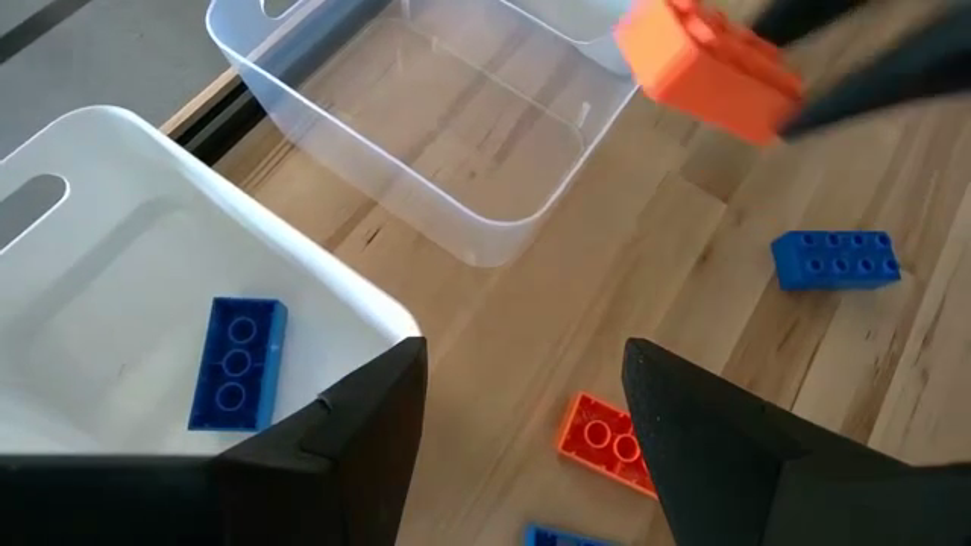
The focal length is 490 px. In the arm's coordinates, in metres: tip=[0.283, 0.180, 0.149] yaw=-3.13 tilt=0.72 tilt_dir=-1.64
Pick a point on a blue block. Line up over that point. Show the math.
Blue block: pixel (235, 361)
Spot straight below the gripper: (489, 423)
Offset right in the picture: about -0.126 m
Offset up in the picture: about 0.025 m
Picture right, in the arm's axes = (cos(yaw), sin(yaw)) = (cos(-3.13), sin(-3.13)) = (-1.000, -0.012)
Picture up, in the arm's axes = (-sin(yaw), cos(yaw)) = (0.012, -1.000)
Move = offset right * picture right + offset up * picture up = -0.126 * (-1.000, -0.012) + 0.025 * (0.012, -1.000) = (0.126, -0.023) m
New position = tip + move = (0.283, 0.180) + (0.126, -0.023) = (0.409, 0.157) m
Length of the move = sqrt(0.126^2 + (-0.023)^2) = 0.128 m
Lined up already (within 0.02 m)? 0.128 >= 0.02, so no
